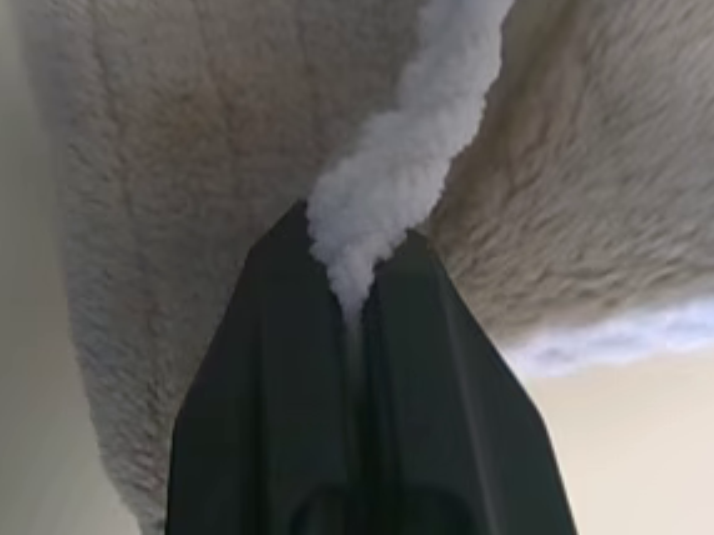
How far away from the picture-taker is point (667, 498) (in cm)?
16.3

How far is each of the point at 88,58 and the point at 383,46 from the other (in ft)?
0.14

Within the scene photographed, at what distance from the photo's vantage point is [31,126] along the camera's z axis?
0.460 feet

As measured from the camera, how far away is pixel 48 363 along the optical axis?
15.2 centimetres

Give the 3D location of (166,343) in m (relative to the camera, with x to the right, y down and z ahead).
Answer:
(-0.030, 0.012, 0.154)

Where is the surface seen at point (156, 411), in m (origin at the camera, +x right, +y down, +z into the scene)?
(-0.032, 0.023, 0.157)

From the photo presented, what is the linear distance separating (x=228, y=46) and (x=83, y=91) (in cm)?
2.2

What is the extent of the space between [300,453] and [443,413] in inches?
0.53

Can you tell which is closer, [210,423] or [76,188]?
[210,423]

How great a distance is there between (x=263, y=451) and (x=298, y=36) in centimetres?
7.3

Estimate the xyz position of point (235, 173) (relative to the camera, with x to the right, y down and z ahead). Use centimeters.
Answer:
(-1.8, -1.4, 14.6)

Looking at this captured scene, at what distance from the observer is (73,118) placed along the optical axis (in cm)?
14.1

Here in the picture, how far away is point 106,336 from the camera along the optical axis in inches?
6.04

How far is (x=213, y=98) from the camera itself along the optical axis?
0.468 ft

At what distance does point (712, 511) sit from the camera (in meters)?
0.16

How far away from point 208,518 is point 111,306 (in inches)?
2.98

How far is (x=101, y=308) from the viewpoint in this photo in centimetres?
15.2

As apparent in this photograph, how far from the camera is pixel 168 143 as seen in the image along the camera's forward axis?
14.4 cm

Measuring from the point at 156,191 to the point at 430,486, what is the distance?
78mm
